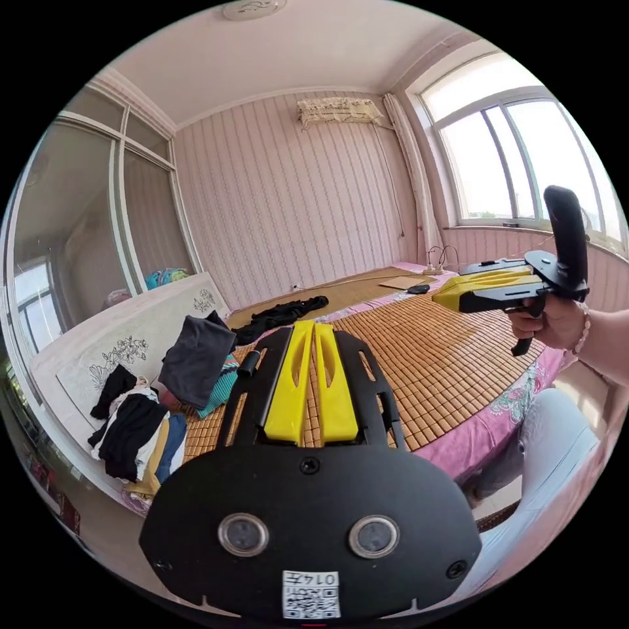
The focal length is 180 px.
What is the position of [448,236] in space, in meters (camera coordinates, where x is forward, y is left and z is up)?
(1.808, -1.657, 1.060)

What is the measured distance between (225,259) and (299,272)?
0.927 metres

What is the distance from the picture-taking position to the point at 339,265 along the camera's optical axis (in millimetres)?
2230

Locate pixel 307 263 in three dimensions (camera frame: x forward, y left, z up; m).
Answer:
(2.178, 0.106, 0.698)

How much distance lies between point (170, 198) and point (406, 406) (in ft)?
9.403

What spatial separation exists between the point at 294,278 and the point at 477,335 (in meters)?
1.963

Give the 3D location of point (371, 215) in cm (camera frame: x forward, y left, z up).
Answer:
(202.4, -68.6, 131.1)

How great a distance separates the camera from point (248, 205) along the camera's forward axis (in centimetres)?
179.5

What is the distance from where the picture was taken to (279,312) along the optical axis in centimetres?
147.5

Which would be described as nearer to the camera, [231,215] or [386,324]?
[386,324]

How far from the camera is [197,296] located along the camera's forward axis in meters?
1.613

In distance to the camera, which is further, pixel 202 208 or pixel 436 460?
pixel 202 208

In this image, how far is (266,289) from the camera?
7.299 feet

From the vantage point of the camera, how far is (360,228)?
6.826 ft

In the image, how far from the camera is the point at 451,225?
1.732 metres

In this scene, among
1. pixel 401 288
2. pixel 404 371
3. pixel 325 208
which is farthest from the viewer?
pixel 325 208

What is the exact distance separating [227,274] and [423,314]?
2106 millimetres

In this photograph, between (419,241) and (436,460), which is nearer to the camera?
(436,460)

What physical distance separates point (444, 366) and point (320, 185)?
2.211 meters

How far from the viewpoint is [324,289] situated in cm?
200.0

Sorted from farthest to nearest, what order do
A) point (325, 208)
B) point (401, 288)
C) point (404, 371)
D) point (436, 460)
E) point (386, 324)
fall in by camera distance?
point (325, 208)
point (401, 288)
point (386, 324)
point (404, 371)
point (436, 460)

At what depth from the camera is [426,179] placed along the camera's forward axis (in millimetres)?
1610

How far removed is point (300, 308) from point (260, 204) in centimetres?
137.2
